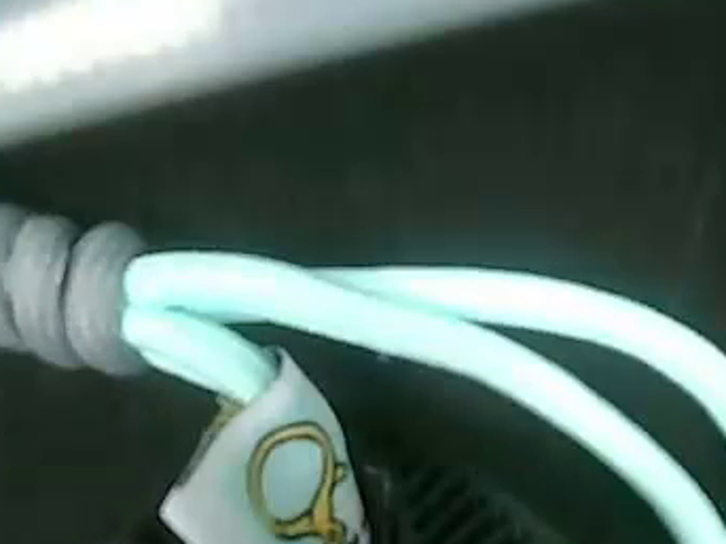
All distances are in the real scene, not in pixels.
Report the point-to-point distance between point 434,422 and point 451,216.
0.029 m
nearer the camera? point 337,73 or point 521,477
point 337,73
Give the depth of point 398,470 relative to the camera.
0.116 m
